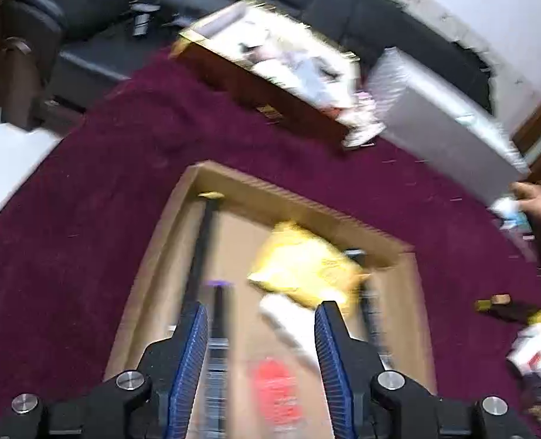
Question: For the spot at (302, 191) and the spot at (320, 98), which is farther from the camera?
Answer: the spot at (320, 98)

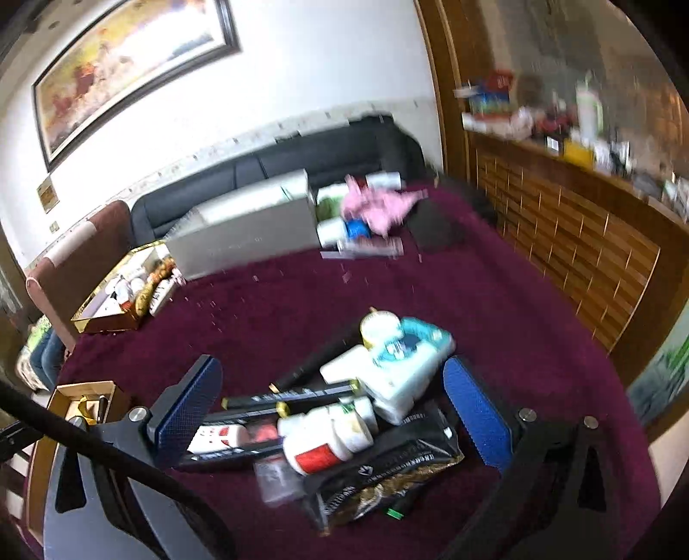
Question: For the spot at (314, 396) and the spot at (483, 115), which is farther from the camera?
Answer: the spot at (483, 115)

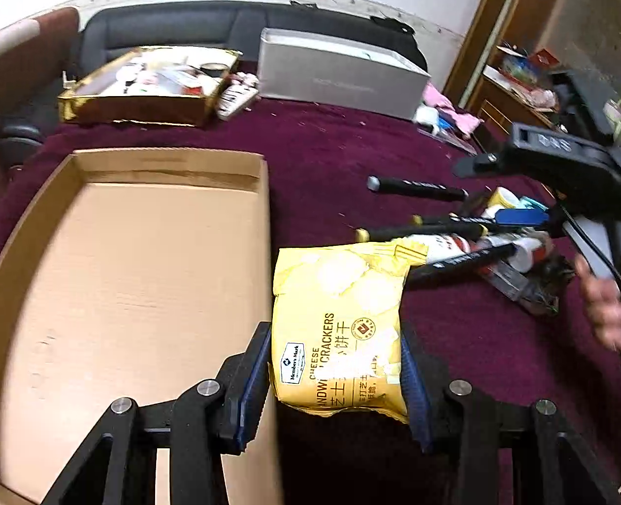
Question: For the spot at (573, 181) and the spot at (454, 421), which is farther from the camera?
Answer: the spot at (573, 181)

